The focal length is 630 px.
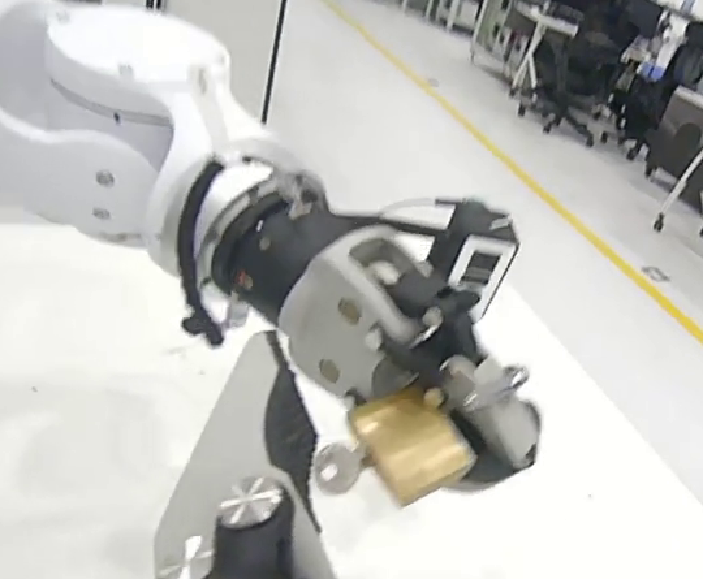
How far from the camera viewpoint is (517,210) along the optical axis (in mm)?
3003

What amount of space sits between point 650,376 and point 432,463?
6.523 ft

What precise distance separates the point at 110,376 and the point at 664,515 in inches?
16.94

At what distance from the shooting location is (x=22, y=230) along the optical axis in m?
0.655

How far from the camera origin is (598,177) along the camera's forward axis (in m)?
3.776

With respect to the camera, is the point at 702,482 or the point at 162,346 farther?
the point at 702,482

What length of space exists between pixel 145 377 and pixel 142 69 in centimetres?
26.3

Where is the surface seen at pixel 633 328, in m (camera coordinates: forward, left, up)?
(2.220, -1.080, -0.146)

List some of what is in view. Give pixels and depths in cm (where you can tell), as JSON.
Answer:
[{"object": "small silver key", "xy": [332, 467]}, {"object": "brass padlock", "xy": [412, 448], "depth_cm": 24.7}]

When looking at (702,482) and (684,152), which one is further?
(684,152)

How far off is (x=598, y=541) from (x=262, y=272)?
0.306 metres

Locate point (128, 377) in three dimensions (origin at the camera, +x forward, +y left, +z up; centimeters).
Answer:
(50.5, 15.4, -6.4)

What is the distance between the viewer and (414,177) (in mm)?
3084

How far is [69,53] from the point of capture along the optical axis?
304 millimetres

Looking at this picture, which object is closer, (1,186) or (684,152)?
(1,186)

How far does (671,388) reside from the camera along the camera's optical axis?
1.918 metres

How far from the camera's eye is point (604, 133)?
4715mm

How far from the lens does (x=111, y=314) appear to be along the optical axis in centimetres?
56.6
